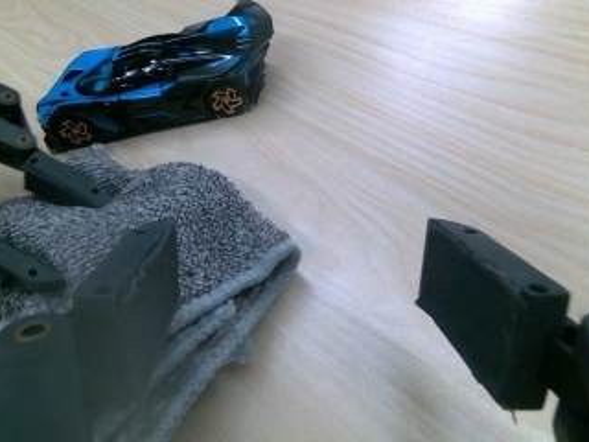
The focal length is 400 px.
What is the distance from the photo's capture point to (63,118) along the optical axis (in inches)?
8.48

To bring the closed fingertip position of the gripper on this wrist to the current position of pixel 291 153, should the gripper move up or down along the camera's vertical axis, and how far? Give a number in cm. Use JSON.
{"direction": "up", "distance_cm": 4.0}

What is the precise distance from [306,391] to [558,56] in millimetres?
213

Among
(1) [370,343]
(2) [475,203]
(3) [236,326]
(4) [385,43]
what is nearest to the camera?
(3) [236,326]

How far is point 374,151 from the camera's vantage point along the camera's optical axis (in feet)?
0.634

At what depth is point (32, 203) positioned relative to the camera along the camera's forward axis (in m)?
0.164

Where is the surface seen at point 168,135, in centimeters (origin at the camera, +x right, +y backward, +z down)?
(-7.2, -22.3, -4.9)

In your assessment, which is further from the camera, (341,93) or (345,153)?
(341,93)

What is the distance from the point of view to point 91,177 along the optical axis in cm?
17.5

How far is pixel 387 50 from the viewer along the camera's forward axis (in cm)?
24.3

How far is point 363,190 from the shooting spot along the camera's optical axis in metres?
0.180

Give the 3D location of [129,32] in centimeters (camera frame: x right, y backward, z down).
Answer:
(-13.3, -31.2, -15.2)

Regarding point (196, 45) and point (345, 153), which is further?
point (196, 45)

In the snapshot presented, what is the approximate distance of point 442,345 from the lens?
13.6 cm

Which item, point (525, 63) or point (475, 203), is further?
point (525, 63)

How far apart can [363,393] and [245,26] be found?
19.7cm

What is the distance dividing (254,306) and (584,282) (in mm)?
113

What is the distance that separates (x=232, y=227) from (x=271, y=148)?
0.074 m

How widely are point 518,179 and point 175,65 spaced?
0.176m

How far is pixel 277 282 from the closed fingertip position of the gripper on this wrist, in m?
0.034

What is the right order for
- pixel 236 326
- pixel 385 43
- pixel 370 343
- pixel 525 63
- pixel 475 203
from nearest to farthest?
1. pixel 236 326
2. pixel 370 343
3. pixel 475 203
4. pixel 525 63
5. pixel 385 43

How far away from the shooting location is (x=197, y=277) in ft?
0.388

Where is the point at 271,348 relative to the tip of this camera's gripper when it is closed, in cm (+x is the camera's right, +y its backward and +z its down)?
(-0.9, -3.0, 3.9)

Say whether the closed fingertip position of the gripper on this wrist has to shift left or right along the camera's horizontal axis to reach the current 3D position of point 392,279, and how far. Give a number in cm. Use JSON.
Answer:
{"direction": "right", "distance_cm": 3.6}

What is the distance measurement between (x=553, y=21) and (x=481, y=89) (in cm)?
7.4

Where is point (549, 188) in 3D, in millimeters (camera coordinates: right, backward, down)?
(102, -168, -13)

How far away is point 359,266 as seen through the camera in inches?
6.22
